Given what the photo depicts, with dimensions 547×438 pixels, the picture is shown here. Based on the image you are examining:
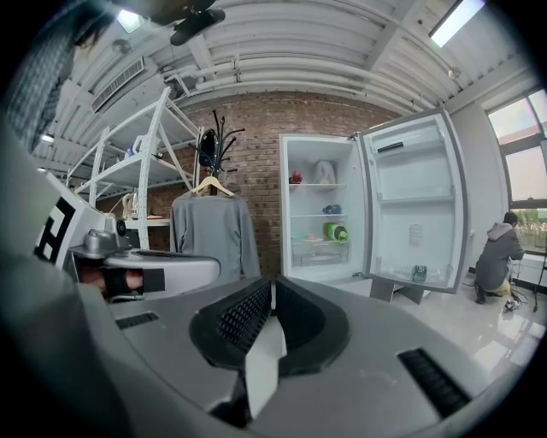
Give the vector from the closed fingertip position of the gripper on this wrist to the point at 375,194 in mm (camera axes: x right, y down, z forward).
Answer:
(511, -163, 440)

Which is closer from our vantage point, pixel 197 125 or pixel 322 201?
pixel 322 201

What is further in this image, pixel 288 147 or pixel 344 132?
pixel 344 132

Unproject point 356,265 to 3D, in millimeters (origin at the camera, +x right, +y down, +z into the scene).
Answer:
(498, 298, 681)

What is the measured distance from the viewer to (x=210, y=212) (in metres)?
0.705

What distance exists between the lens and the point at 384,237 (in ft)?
1.703

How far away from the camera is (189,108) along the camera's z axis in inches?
48.22

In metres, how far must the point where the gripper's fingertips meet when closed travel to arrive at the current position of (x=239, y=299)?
0.045

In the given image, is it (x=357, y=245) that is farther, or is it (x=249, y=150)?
(x=249, y=150)

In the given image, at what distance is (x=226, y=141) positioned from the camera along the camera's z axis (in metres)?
1.226

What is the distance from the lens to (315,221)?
1.074 metres

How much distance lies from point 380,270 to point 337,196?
597 millimetres

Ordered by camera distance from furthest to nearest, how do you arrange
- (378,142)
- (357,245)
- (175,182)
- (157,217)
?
(175,182), (157,217), (357,245), (378,142)

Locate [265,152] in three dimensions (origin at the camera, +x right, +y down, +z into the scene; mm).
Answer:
(-93, -643, 1224)

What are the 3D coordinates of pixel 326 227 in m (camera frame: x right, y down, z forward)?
(0.391, 0.085, 0.927)

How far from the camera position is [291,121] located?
121.5 cm

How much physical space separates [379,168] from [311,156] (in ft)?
1.473

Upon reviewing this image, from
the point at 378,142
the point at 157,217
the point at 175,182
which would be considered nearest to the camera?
the point at 378,142

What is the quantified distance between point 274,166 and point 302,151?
481 millimetres

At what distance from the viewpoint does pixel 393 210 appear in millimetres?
479

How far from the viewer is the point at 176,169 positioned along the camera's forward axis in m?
0.886

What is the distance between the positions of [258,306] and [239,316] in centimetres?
2.4

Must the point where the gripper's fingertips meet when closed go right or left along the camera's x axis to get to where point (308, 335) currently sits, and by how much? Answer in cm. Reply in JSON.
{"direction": "right", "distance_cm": 2.7}

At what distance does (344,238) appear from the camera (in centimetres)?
75.7

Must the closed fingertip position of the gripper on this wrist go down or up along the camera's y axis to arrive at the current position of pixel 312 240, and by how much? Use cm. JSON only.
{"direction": "down", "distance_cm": 9.8}

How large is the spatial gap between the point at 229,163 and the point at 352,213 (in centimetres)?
119.2

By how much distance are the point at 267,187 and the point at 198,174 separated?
2.275 ft
